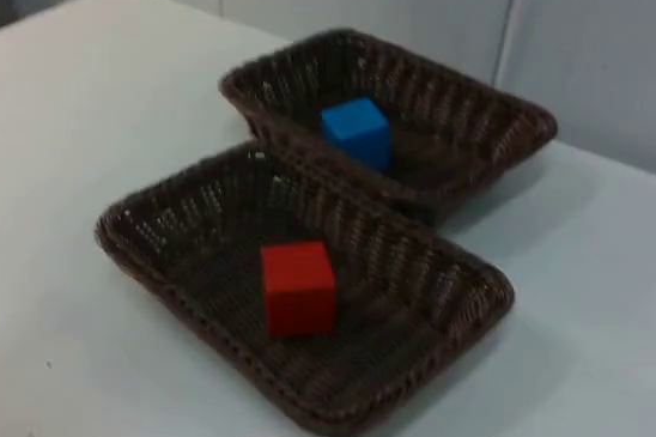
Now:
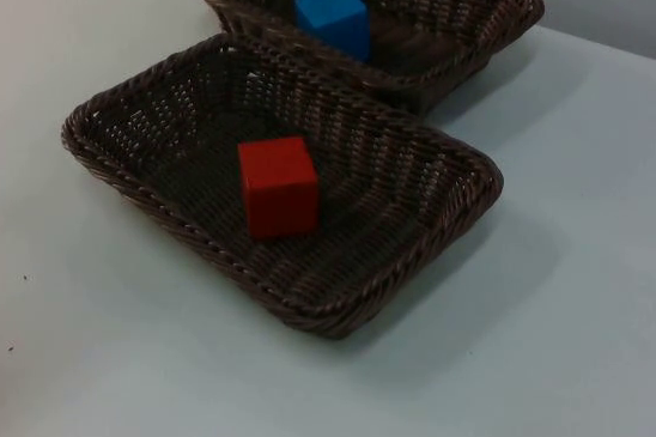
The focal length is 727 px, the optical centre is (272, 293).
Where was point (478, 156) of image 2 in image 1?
[490, 269]
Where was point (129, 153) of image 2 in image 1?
[157, 249]
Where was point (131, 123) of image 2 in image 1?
[160, 220]
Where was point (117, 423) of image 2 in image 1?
out of view
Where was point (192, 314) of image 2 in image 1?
[208, 409]
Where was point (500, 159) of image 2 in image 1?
[512, 272]
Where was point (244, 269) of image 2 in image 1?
[261, 370]
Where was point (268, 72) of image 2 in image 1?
[293, 178]
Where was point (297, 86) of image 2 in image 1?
[319, 193]
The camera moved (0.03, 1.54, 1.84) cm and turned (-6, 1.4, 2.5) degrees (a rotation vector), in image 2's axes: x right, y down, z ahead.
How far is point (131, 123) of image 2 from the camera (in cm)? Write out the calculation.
Match in image 1: (160, 220)
Lens distortion: small
Without the rotation = (160, 220) rotated by (6, -1.4, -2.5) degrees = (135, 147)
Parallax in y = 147 − 123 = 24 px
Pixels from centre = 147 − 293 = -146 px
Depth = (focal length × move down − pixels from centre × move ahead) ÷ parallax = (727 × 1.54 − (-146) × 1.84) ÷ 24 = (1119.58 − (-268.64)) ÷ 24 = 1388.22 ÷ 24 = 57.8 cm
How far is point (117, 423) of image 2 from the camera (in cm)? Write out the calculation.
Match in image 1: out of view, so can't triangulate
Depth ≈ 44.7 cm
